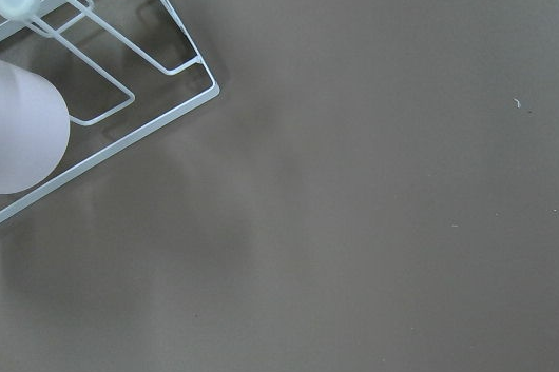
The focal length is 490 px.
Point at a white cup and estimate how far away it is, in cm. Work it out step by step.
Pixel: (34, 125)
Edges: (33, 74), (33, 184)
Span in the image = 184 - 74 = 110 px
Actual span ~ 6.3 cm
Distance from the camera = focal length * actual span / span in the image = 490 * 6.3 / 110 = 28.1 cm
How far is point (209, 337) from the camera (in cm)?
35.6
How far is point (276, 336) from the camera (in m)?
0.35
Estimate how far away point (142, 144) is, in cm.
37.2
